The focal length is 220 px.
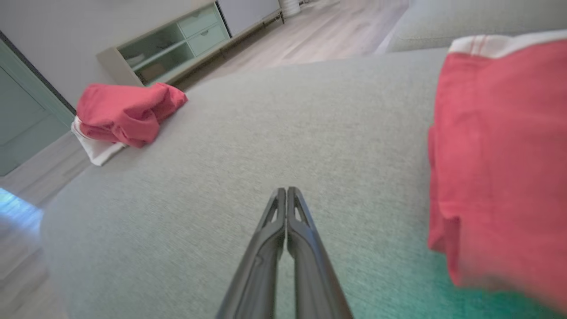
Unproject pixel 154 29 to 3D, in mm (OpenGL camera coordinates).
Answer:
(-984, 1124, -1616)

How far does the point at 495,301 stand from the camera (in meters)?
0.089

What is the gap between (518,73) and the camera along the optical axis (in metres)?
0.100

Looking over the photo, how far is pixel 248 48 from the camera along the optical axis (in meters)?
2.295

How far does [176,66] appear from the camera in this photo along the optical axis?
190.1 cm

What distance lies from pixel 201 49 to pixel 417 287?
230.9cm

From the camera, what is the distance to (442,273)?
4.03 inches

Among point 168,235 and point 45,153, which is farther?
point 45,153

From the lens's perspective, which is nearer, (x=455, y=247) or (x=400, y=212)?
(x=455, y=247)

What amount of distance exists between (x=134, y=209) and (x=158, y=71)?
211.1 cm

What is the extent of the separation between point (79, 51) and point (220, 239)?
224.5 centimetres

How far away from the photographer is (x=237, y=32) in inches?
83.97

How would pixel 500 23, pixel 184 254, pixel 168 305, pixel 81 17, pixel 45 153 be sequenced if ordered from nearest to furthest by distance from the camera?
pixel 168 305
pixel 184 254
pixel 500 23
pixel 81 17
pixel 45 153

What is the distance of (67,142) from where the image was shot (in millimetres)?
2031

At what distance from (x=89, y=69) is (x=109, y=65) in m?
0.162

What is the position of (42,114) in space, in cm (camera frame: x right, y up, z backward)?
(-235.3, 61.1, -200.7)

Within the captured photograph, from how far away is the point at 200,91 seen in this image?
1.474 ft

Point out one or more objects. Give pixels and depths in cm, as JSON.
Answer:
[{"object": "garment", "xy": [500, 154], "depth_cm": 7.9}]
